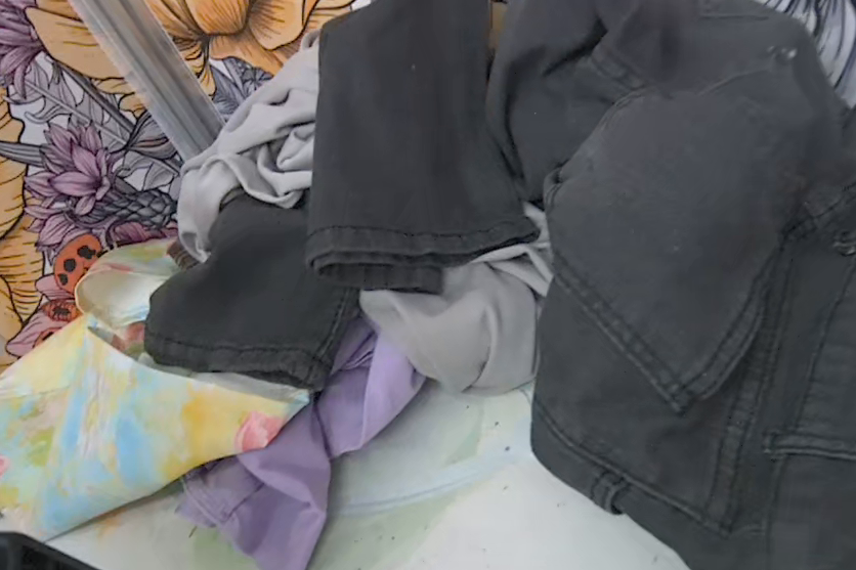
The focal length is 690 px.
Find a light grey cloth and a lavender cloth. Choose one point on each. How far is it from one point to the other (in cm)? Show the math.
Light grey cloth: at (463, 331), depth ~ 37.1 cm
Lavender cloth: at (258, 493), depth ~ 39.3 cm
Gap across the image ~ 14.6 cm
Depth gap = 39.3 - 37.1 = 2.2 cm
Straight-line distance = sqrt(gap across the image**2 + depth gap**2) = sqrt(14.6**2 + 2.2**2) = 14.8 cm
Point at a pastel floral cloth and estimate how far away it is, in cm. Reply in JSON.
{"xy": [87, 425], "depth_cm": 41.8}
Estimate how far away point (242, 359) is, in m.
0.382
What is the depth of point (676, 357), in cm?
27.6
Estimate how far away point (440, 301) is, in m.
0.384
